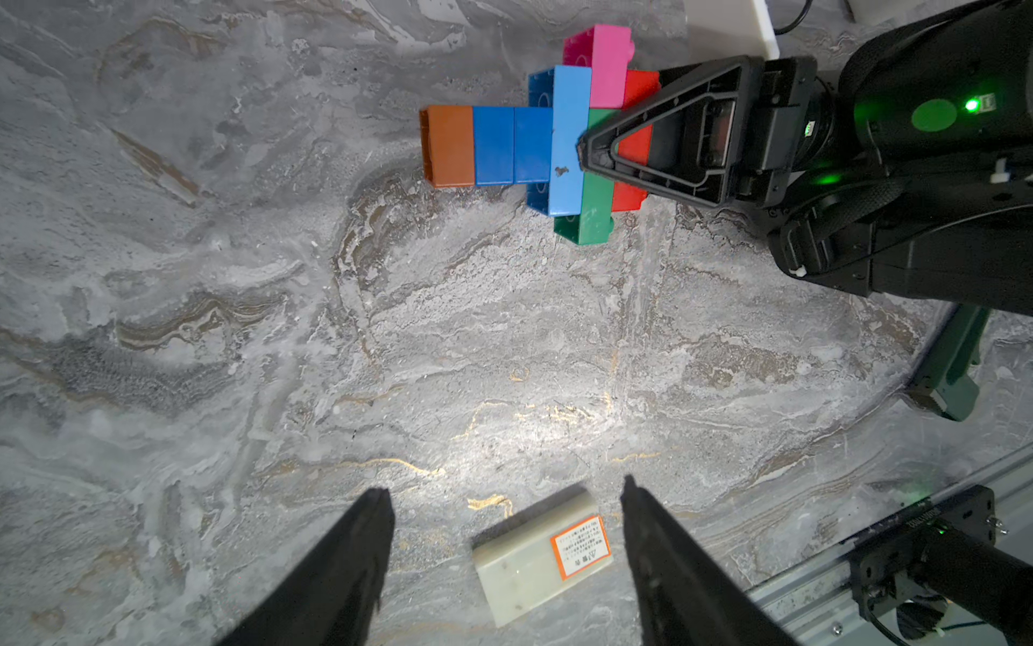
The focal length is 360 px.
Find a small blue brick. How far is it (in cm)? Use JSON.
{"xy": [493, 119], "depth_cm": 16.9}
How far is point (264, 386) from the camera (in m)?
0.222
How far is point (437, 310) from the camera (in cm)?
24.4
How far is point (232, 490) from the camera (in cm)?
22.3
